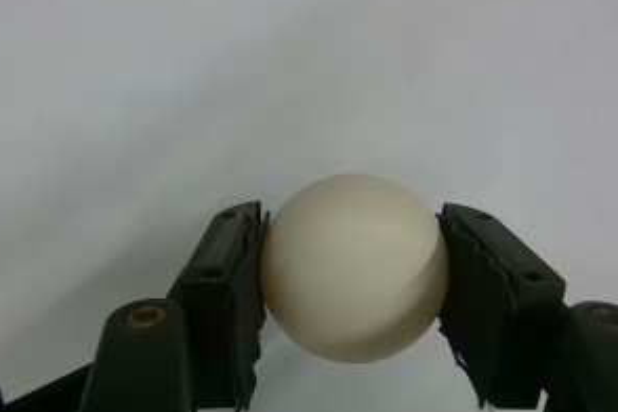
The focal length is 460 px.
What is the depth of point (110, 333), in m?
0.067
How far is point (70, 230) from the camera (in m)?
0.158
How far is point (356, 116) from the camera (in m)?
0.178
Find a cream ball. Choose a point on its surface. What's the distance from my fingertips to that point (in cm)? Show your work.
Where the fingertips would meet: at (347, 255), depth ≈ 11.4 cm
Cream ball: at (352, 268), depth ≈ 8.3 cm
Ahead = object depth − fingertip depth = 8.3 − 11.4 = -3.1 cm
Right of the fingertips ≈ -0.2 cm
Down from the fingertips ≈ 0.0 cm
Distance = √(ahead² + right² + down²) = √((-3.1)² + (-0.2)² + 0.0²) = 3.1 cm
